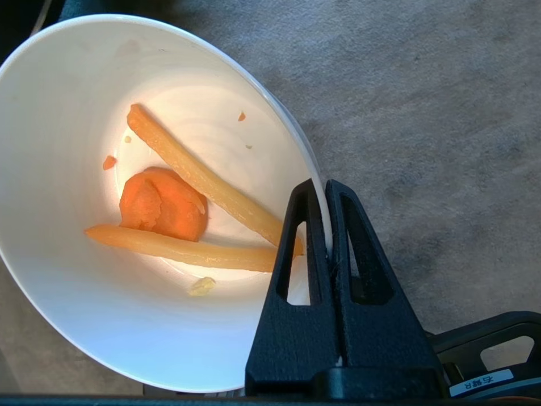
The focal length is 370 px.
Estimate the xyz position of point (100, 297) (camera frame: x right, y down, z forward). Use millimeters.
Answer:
(-69, 38, 153)

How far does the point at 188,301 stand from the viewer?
16.1 centimetres

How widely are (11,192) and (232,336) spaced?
3.86 inches

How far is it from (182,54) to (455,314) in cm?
79.0

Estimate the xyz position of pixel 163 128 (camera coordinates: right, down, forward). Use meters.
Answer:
(-0.043, -0.030, 0.152)

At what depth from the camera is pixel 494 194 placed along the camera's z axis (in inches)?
26.42

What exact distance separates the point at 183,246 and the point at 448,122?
655 millimetres

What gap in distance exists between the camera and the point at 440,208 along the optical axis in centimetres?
70.1

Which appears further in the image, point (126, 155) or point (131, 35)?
point (126, 155)

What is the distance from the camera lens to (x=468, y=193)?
0.683 meters

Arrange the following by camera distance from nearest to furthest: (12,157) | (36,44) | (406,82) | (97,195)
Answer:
1. (36,44)
2. (12,157)
3. (97,195)
4. (406,82)

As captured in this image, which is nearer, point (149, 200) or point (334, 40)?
point (149, 200)

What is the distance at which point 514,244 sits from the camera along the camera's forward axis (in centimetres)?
68.1

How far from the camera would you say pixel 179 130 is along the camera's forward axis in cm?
15.1

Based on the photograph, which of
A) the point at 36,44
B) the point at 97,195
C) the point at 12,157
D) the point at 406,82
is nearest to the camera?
the point at 36,44

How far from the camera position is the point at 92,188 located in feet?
0.519

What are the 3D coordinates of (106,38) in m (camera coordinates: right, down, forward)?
(-0.050, -0.050, 0.115)

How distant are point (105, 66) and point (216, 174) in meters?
0.054

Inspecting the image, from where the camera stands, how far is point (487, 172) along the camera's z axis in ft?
2.187

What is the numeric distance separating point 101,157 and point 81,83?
0.115 ft

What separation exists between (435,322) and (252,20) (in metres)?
0.719

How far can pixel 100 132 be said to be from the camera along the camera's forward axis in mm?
153

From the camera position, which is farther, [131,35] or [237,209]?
[237,209]
